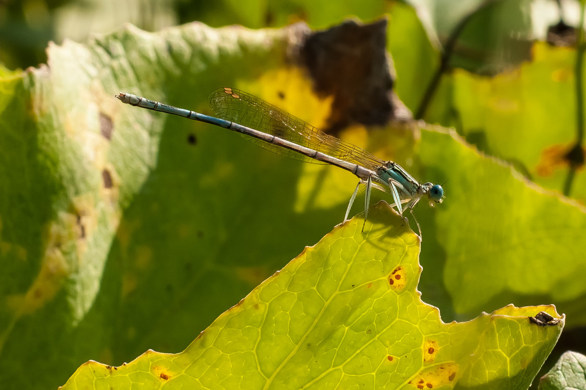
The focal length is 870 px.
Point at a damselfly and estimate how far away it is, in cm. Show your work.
Position in the image: (303, 144)
Opposite edges: (120, 93), (439, 200)
Span in pixels = sqrt((439 - 120)^2 + (200 - 93)^2) = 336 px
True span: about 3.6 cm
Depth = focal length * true span / span in pixels = 870 * 3.6 / 336 = 9.3 cm
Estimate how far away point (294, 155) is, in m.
0.092
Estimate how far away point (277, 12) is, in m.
0.105
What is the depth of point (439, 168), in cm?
9.0
